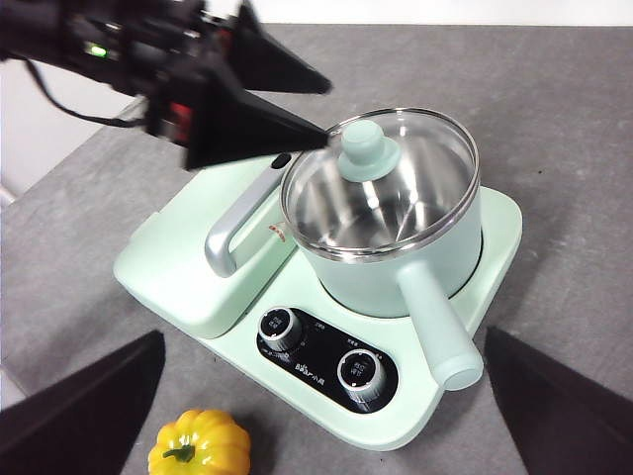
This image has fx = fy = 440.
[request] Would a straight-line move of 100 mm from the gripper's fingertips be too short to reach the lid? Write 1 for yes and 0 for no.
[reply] 1
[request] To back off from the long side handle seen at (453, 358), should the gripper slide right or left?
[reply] left
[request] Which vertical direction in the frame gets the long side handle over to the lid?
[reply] up
